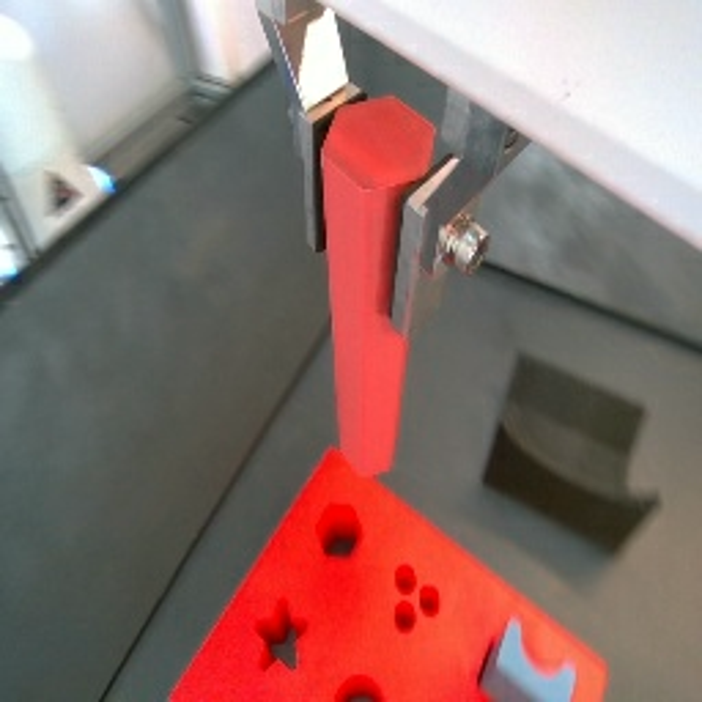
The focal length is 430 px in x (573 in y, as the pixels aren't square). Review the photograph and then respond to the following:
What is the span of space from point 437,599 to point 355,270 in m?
0.241

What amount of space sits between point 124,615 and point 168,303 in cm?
20.1

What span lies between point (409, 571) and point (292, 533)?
0.307 feet

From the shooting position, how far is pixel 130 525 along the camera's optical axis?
353 millimetres

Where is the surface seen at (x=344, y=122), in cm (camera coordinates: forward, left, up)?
(12.6, 0.0, 5.1)

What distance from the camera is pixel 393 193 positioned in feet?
0.385

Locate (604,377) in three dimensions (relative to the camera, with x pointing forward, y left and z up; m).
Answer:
(0.459, -0.282, -0.019)

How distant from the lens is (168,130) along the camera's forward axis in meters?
0.915

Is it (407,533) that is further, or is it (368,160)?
(407,533)

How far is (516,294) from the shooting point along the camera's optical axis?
0.528 m

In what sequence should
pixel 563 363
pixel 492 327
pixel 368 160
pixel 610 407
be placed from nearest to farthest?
pixel 368 160
pixel 610 407
pixel 563 363
pixel 492 327

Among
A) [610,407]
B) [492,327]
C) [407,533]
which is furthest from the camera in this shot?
[492,327]

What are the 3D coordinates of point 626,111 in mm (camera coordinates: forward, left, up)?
(64, -43, 27)

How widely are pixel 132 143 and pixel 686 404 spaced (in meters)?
0.965

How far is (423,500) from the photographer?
40.0 centimetres

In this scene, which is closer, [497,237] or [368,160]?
[368,160]

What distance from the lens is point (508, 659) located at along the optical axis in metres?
0.242

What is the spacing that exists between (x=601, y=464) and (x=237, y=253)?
38.8 centimetres

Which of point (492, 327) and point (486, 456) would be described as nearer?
point (486, 456)

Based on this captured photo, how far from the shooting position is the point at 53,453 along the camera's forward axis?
1.068 feet

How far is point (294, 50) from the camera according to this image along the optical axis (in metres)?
0.119

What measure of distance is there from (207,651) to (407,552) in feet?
0.501

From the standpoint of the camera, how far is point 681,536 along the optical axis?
1.216 ft
